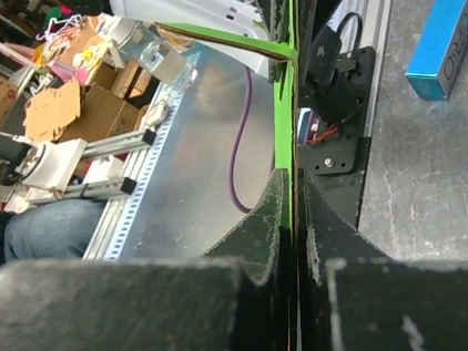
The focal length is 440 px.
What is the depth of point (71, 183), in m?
0.980
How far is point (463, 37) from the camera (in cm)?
51.4
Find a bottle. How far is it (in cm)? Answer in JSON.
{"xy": [138, 43], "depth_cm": 83.3}
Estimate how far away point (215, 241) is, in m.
0.620
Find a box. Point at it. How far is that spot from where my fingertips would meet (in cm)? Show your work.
Where the fingertips would meet: at (293, 177), depth ≈ 14.9 cm
Box: at (59, 113), depth ≈ 223.2 cm
Ahead = object depth - fingertip depth = 223.2 - 14.9 = 208.3 cm
Right of the fingertips ≈ -124.4 cm
Down from the fingertips ≈ -7.6 cm
Total distance = √(ahead² + right² + down²) = √(208.3² + (-124.4)² + (-7.6)²) = 242.7 cm
